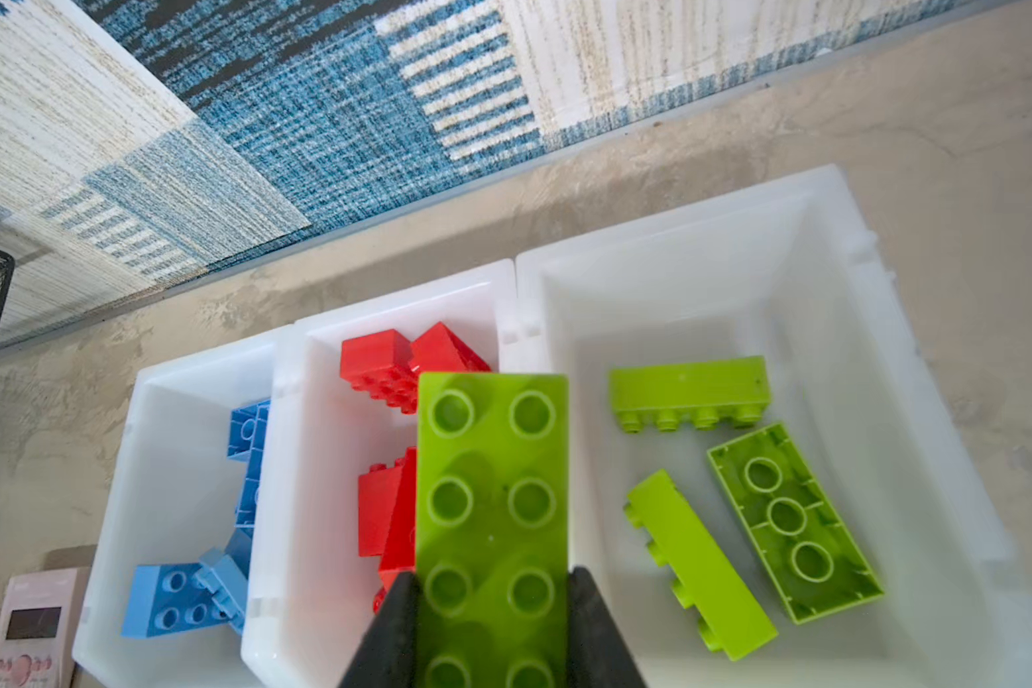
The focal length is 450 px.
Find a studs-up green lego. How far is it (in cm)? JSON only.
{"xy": [492, 468], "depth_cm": 8.8}
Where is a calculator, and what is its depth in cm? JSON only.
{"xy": [33, 664], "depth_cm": 31.4}
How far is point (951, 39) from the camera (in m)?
0.23
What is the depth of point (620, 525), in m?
0.21
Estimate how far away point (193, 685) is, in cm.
22.8
